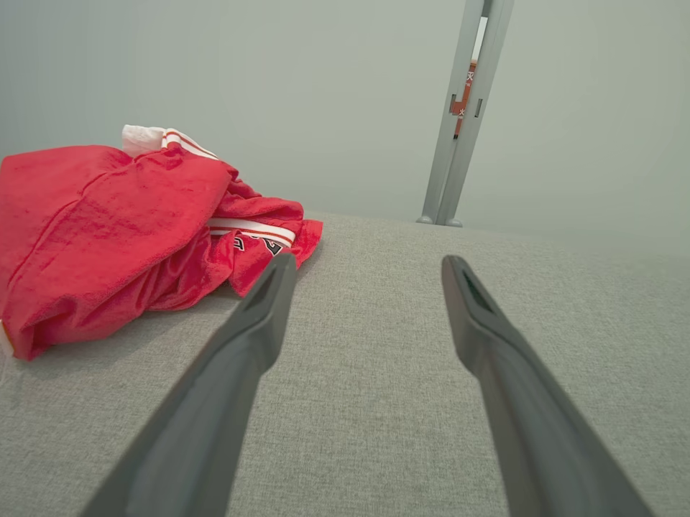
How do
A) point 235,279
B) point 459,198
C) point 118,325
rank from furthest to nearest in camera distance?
1. point 459,198
2. point 235,279
3. point 118,325

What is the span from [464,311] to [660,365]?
0.990ft

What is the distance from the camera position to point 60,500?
6.99 inches

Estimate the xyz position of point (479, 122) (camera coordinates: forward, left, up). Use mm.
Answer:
(677, -268, 270)

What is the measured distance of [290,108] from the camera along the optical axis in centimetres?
68.4

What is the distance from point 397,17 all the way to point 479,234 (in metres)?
0.426

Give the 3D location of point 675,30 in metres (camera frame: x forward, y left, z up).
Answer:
(0.567, -0.594, 0.411)

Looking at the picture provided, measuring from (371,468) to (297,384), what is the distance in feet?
0.228

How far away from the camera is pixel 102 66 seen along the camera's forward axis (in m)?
0.655

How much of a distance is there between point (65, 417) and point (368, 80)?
2.135 feet

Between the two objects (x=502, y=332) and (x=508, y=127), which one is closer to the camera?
(x=502, y=332)

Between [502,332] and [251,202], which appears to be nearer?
[502,332]

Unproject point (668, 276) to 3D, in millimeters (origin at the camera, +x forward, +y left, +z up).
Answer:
(402, -394, -22)

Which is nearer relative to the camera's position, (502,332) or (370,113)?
(502,332)

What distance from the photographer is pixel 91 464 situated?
192 millimetres

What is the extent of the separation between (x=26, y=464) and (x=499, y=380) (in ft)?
0.823

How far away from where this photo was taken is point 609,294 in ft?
1.146

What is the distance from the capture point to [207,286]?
0.904ft

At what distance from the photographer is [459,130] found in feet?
2.260

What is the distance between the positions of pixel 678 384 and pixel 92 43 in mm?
959

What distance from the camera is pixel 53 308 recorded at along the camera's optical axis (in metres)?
0.211

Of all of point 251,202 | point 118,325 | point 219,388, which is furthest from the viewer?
point 251,202

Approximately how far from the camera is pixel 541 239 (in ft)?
1.492
